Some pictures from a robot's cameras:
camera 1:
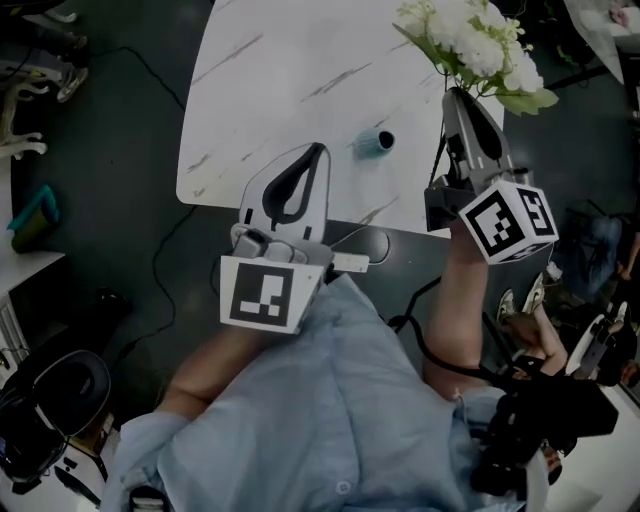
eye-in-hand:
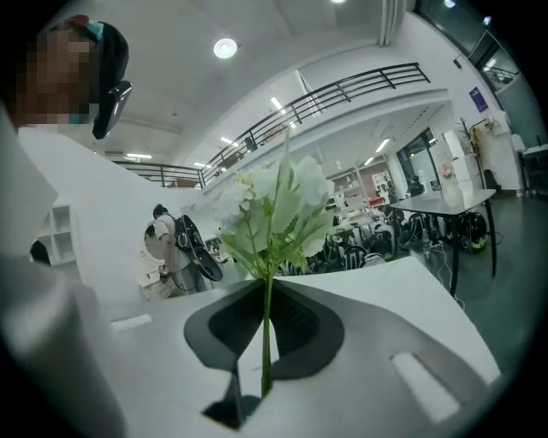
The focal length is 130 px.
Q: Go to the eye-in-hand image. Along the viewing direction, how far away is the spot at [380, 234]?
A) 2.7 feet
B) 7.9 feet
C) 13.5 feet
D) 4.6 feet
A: D
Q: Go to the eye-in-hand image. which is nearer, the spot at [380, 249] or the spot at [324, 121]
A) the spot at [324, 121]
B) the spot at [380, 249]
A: B
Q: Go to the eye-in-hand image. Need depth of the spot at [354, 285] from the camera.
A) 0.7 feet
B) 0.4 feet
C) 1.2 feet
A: C
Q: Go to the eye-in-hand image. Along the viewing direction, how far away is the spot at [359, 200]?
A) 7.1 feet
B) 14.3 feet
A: A
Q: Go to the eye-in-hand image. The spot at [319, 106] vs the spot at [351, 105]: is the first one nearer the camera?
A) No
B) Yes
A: A
